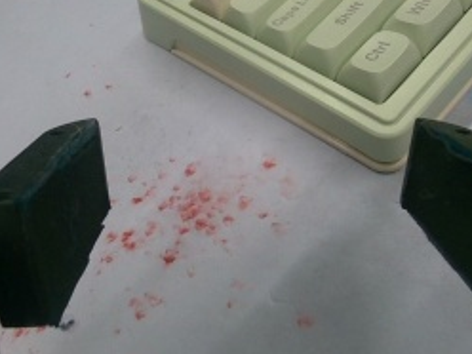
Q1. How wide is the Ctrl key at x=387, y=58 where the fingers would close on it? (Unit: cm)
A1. About 2 centimetres.

